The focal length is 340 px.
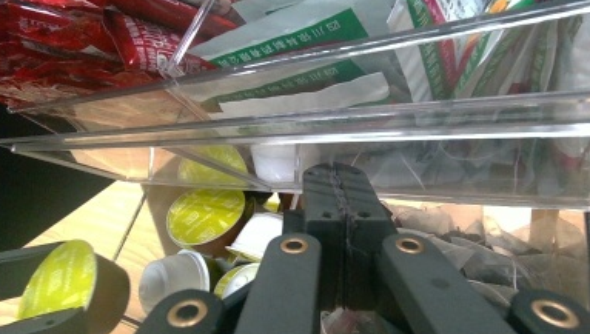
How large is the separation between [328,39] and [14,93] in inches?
5.98

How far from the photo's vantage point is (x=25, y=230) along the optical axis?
537mm

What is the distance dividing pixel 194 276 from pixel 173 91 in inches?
6.14

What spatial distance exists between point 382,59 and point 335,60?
0.50 inches

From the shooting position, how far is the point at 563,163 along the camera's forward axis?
9.8 centimetres

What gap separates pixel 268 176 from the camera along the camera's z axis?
165 mm

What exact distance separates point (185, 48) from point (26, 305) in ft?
0.46

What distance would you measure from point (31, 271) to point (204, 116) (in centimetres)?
13.5

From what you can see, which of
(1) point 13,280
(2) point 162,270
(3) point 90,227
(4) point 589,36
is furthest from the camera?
(3) point 90,227

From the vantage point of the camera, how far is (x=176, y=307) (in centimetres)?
5.6

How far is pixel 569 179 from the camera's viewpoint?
10.4 centimetres

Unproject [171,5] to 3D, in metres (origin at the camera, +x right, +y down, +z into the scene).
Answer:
(-0.045, -0.060, 0.125)

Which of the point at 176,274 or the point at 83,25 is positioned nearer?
the point at 83,25

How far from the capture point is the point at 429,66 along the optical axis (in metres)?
0.09

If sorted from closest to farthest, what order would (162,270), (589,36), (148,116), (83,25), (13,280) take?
1. (589,36)
2. (83,25)
3. (148,116)
4. (13,280)
5. (162,270)

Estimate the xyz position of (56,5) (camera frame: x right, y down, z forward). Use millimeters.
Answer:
(-91, -62, 130)

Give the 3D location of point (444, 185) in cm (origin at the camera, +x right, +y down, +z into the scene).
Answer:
(5.7, 0.7, 12.7)

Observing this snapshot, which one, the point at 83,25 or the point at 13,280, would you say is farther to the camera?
the point at 13,280

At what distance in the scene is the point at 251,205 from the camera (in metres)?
0.22

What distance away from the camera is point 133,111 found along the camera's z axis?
0.459 feet

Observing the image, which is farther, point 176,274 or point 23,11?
point 176,274

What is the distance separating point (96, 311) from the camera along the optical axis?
5.88 inches

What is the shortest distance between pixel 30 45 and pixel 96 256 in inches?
3.93
